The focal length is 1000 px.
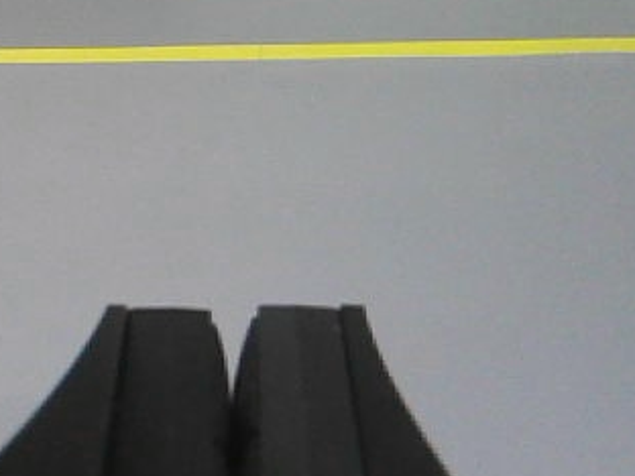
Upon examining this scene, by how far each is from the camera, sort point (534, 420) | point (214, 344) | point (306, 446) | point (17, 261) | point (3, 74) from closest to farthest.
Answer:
point (306, 446) < point (214, 344) < point (534, 420) < point (17, 261) < point (3, 74)

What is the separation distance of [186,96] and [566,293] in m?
0.731

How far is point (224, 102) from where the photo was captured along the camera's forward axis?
1.713 metres

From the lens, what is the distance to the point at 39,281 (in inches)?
54.45

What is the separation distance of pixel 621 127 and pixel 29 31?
1.103 meters

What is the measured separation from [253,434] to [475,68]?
173.5cm

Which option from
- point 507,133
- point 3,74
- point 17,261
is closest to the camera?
point 17,261

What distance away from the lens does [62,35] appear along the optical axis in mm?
1893

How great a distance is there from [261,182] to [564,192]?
452mm

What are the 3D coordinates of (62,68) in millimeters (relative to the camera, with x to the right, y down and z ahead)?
(-470, -311, 1805)

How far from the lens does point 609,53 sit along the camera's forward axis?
182.1cm

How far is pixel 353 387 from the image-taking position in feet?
0.437

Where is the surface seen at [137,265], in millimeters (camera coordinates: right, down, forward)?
(-252, 39, 1409)

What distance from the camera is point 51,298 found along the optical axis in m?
1.359

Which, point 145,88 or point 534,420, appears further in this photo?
point 145,88

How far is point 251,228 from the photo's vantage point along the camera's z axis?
146.6cm

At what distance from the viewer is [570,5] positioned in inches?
77.20

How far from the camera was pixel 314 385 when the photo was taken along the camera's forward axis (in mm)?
128

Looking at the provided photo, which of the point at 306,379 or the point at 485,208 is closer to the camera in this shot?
the point at 306,379

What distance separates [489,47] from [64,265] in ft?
2.919

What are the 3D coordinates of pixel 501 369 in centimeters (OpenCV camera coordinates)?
(22.2, 15.7, 127.7)

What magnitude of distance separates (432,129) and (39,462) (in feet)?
5.164

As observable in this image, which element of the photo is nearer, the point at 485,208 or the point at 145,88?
the point at 485,208
